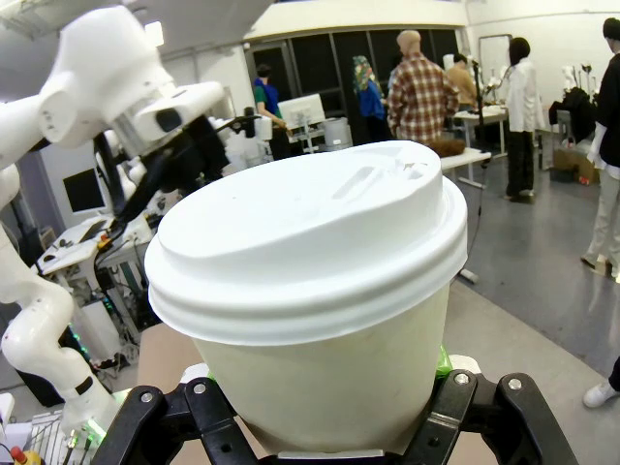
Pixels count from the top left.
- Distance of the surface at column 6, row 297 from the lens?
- 22.1 inches
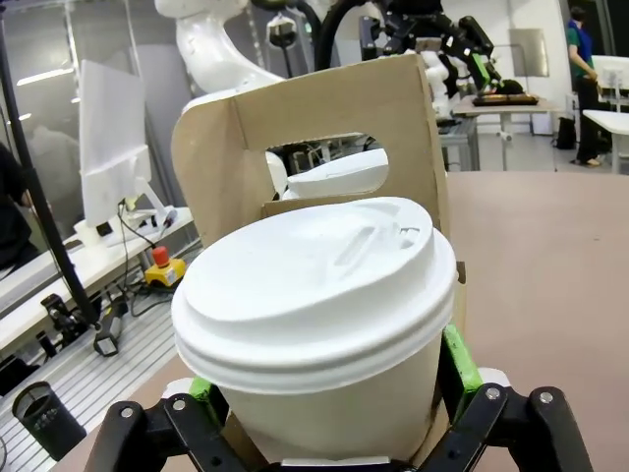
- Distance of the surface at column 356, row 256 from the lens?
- 3.3 inches
